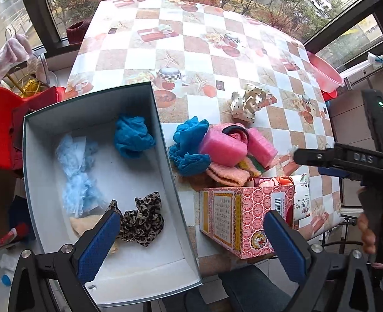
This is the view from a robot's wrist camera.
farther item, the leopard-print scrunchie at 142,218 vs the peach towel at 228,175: the peach towel
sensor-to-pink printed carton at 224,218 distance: 19.6cm
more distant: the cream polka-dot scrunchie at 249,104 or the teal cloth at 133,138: the cream polka-dot scrunchie
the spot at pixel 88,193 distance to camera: 22.5cm
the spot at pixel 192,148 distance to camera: 27.4cm
